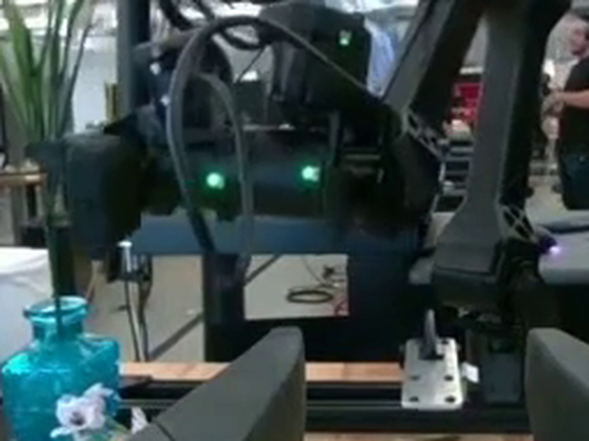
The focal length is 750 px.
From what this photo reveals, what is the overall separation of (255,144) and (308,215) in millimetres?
55

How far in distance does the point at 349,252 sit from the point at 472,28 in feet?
1.589

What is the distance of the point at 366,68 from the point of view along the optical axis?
1.566 feet

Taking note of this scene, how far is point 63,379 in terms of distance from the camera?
53.7 cm

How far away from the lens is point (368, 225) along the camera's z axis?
50.0cm

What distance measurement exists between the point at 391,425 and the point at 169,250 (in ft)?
1.664

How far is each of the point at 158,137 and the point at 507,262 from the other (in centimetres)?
28.1

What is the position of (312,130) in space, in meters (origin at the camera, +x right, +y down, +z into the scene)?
(0.013, -0.056, 0.468)

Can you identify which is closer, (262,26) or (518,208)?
(262,26)

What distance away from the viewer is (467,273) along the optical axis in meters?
0.584

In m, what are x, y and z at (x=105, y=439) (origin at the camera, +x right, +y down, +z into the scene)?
(-0.130, 0.152, 0.526)

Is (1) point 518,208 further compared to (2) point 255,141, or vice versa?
(1) point 518,208

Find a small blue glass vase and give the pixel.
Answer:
(56, 372)

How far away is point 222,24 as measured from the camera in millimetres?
457

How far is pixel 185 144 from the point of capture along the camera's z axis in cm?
46.4

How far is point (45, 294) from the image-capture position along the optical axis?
3004 millimetres

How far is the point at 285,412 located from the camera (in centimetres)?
8.6

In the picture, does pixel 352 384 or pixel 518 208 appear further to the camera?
pixel 352 384
